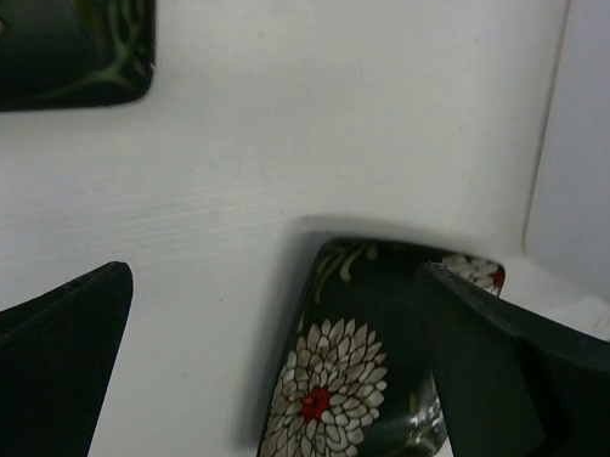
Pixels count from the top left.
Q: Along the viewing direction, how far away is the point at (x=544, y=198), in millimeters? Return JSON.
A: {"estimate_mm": 407}
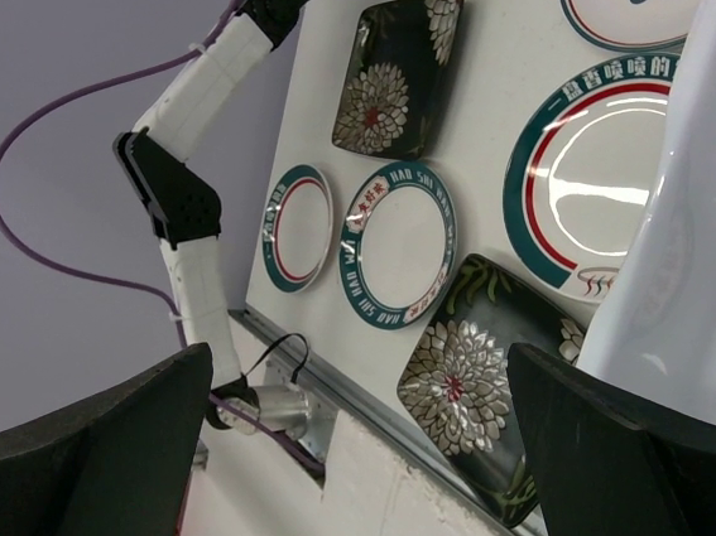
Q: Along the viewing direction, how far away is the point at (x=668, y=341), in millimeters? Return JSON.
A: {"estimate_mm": 295}
